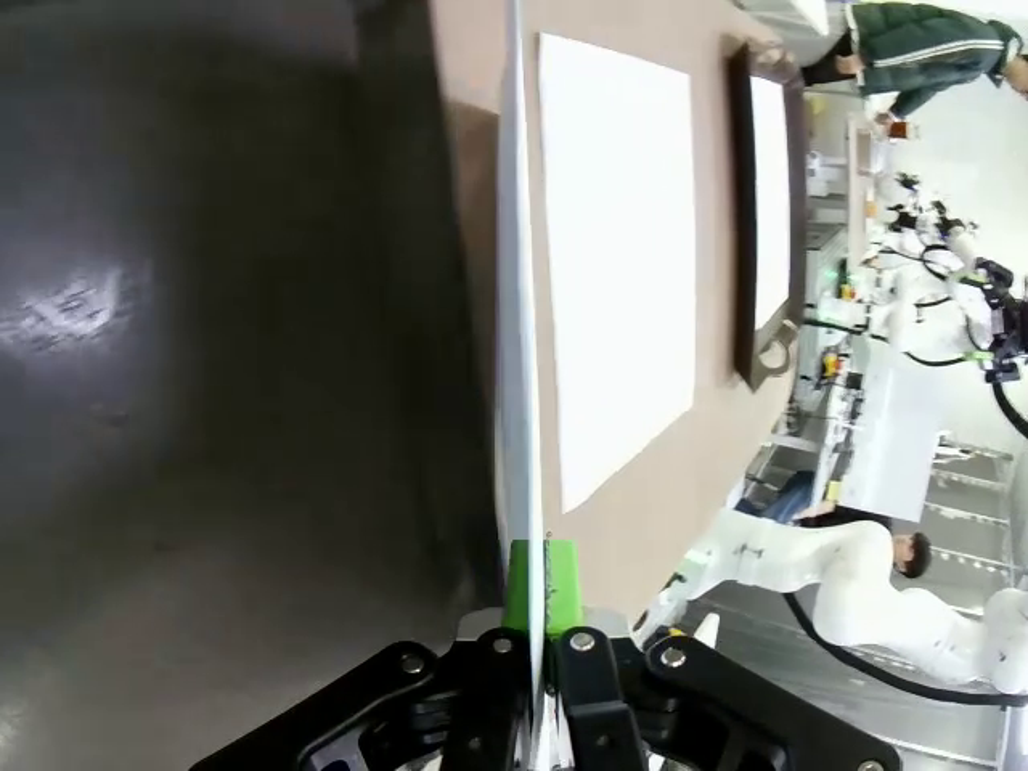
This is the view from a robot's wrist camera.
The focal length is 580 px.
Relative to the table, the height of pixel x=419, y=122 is 17 millimeters.
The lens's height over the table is 182 millimeters.
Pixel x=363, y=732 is 124 millimeters above the table.
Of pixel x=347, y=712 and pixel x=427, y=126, pixel x=347, y=712 is higher.
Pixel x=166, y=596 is 0 millimeters above the table.
